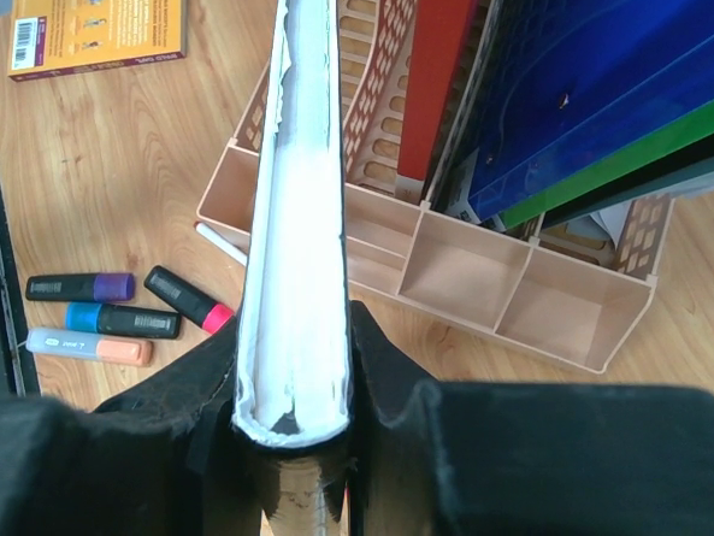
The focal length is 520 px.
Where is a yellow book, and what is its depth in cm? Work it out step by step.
Location: (99, 9)
Endpoints: (12, 25), (184, 1)
Size in pixels = sqrt((184 - 12)^2 + (25 - 1)^2) = 174 px
True size ≈ 19.6 cm
Depth = focal length * true size / size in pixels = 520 * 19.6 / 174 = 58.6 cm
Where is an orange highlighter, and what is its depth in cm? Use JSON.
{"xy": [52, 342], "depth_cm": 46.6}
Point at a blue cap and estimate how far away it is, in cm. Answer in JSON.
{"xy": [81, 316], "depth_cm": 46.7}
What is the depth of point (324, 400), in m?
0.077
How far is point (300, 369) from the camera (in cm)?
8.0
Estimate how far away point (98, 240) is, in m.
0.502
